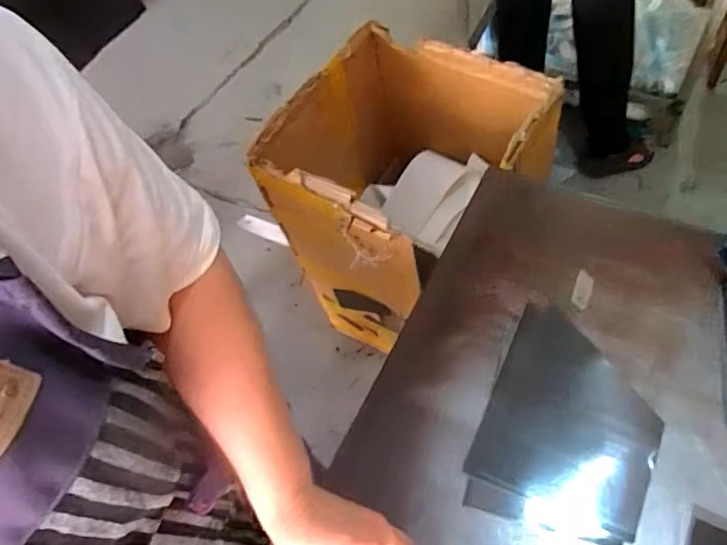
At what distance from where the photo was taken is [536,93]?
3.243 feet

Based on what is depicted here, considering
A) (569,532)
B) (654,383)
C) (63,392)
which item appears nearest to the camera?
(63,392)

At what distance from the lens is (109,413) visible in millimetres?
267

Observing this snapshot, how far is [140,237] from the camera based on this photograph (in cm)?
32.0

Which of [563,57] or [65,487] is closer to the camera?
[65,487]

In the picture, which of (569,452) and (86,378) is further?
(569,452)

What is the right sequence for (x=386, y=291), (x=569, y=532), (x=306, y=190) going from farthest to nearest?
(x=386, y=291) → (x=306, y=190) → (x=569, y=532)

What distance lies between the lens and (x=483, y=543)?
455mm

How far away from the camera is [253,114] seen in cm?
208.2

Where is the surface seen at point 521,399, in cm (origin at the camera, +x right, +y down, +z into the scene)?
(16.2, 13.0, 52.1)

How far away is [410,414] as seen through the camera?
0.53m

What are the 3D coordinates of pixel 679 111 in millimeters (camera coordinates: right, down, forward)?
(1032, -526, 1605)

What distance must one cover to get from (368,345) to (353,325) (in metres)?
0.11

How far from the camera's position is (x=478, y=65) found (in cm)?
102.7

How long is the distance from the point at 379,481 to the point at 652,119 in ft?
5.32

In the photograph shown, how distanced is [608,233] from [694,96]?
4.639 feet

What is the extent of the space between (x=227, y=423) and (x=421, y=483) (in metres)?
0.19

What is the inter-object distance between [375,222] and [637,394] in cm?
50.6

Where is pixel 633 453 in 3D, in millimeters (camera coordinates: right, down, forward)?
(261, 176, 472)

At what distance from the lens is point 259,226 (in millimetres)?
1696

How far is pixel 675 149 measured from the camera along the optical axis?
161.1 cm

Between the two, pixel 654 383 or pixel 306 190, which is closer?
pixel 654 383

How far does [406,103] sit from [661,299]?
0.82 metres
